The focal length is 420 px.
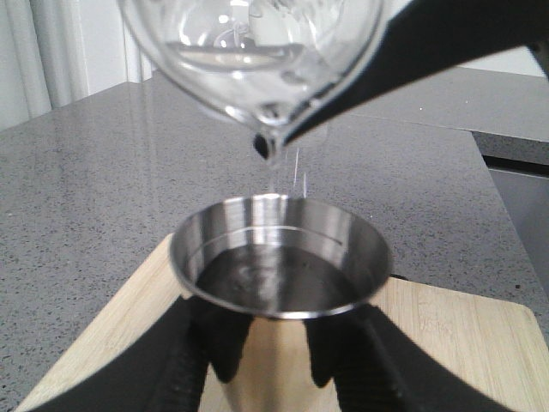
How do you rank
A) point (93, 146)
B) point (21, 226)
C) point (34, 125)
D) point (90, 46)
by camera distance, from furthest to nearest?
1. point (90, 46)
2. point (34, 125)
3. point (93, 146)
4. point (21, 226)

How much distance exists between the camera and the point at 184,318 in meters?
0.089

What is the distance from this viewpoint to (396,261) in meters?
0.370

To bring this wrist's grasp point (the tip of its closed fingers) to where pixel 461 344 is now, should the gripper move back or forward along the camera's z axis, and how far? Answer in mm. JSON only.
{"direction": "forward", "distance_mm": 151}

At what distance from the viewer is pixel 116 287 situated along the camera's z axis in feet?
1.035

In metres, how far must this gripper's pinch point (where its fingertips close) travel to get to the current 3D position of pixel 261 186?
0.363

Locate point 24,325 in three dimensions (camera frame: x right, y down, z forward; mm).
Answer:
(-163, 89, 277)

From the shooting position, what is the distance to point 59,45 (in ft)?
2.125

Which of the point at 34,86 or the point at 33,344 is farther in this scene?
the point at 34,86

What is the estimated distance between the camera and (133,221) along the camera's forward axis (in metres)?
0.393

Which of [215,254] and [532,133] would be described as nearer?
[215,254]

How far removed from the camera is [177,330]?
0.084 m

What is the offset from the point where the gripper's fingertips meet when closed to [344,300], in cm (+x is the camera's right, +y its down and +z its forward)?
(1.7, -0.6, -1.3)

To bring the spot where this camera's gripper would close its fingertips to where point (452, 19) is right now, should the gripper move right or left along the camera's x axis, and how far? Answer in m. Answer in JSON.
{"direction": "right", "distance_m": 0.037}

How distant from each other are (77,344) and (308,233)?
0.648ft

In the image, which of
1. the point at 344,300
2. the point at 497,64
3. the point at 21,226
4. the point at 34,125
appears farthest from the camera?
the point at 497,64

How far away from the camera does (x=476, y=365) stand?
0.254 metres

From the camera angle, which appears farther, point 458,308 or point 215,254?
point 458,308

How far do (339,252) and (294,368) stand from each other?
34 millimetres

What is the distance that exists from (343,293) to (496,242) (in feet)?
1.188

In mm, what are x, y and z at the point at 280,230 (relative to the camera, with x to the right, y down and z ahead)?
(2, 11, 112)

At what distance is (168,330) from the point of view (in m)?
0.085

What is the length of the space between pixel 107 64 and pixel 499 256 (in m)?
0.689

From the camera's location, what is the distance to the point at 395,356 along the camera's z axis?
0.256 ft

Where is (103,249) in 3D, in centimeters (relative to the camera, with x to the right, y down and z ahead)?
(-14.3, 5.0, 35.4)

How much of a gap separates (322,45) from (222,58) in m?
0.020

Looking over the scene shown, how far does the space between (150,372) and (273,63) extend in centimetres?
5.8
